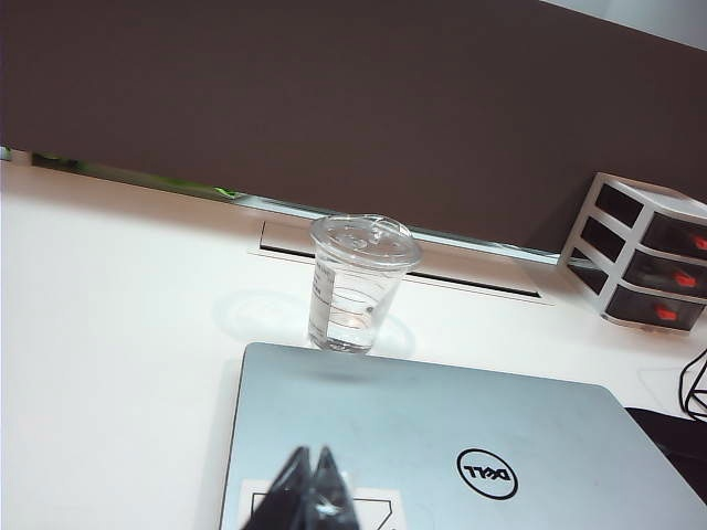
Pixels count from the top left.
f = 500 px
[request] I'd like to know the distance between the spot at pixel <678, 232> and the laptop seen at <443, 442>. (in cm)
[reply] 43.9 centimetres
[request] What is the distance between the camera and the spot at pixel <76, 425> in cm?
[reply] 30.8 centimetres
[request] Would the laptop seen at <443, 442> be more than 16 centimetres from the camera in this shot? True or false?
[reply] True
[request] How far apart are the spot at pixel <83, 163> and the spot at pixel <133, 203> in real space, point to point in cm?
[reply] 12.8 centimetres
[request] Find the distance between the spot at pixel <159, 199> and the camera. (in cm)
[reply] 66.5 centimetres
